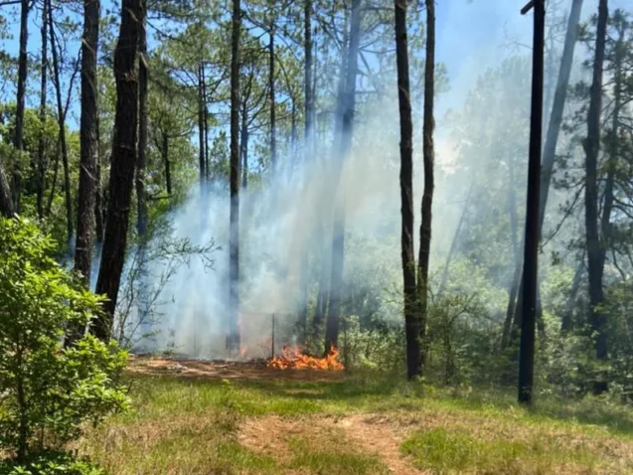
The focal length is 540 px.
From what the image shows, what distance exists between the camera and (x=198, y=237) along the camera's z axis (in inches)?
960

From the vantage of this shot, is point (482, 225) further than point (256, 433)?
Yes

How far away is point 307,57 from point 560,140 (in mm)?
10069

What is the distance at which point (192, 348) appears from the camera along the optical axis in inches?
759

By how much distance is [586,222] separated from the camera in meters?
16.9

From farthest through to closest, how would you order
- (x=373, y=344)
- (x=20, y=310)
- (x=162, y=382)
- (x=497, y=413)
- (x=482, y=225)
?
1. (x=482, y=225)
2. (x=373, y=344)
3. (x=162, y=382)
4. (x=497, y=413)
5. (x=20, y=310)

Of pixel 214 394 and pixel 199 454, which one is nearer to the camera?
pixel 199 454

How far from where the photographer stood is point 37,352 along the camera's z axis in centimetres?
339

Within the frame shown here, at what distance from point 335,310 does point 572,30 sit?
11458 millimetres

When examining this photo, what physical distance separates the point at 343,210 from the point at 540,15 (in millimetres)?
11039

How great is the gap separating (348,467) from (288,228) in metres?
20.7

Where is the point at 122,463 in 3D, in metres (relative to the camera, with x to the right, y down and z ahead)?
(-1.46, 1.71, 4.12)

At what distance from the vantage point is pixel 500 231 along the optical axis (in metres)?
30.0

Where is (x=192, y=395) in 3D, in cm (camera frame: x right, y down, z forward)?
(-174, 221, 762)

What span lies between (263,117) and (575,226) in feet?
50.3

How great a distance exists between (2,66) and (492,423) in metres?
17.5

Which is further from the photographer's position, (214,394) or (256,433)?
(214,394)

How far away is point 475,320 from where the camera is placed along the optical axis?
52.3 ft

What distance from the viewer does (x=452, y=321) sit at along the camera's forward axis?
10991mm

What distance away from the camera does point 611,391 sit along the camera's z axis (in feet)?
35.9

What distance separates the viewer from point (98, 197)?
15.0 m

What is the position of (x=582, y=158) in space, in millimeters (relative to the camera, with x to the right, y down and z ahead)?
(9440, -2799, 19122)

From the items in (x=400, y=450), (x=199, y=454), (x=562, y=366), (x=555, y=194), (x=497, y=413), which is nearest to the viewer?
(x=199, y=454)
